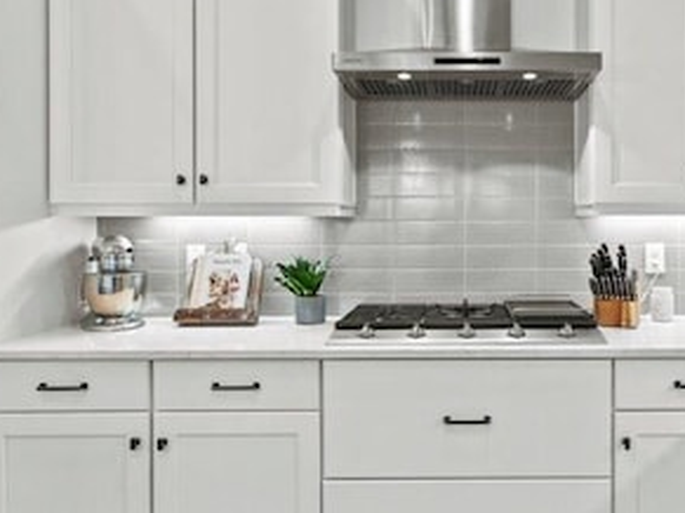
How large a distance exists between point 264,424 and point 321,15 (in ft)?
4.37

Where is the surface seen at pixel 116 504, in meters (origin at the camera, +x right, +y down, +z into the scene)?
(-0.65, 0.73, 2.62)

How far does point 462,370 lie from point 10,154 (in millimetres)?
1533

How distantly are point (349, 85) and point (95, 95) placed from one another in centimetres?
83

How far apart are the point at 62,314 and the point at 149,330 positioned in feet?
1.12

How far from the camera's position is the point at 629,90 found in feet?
8.78

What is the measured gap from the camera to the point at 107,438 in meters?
2.62

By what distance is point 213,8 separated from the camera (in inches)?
112

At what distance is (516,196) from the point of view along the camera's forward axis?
3.10 metres

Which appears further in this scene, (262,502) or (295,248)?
(295,248)

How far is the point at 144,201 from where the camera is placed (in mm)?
2898

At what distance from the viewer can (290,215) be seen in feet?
9.51

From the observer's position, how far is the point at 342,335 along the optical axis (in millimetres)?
2641

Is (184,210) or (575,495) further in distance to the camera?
(184,210)

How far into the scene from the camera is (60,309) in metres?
3.07

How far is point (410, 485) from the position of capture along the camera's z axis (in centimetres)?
250

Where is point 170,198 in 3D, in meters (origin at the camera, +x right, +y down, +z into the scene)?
(-0.56, -0.19, 2.88)

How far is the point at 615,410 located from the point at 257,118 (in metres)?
1.49

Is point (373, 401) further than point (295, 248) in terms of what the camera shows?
No

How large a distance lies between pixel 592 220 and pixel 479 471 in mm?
1114

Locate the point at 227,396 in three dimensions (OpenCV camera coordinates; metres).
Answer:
(-0.33, 0.41, 2.56)
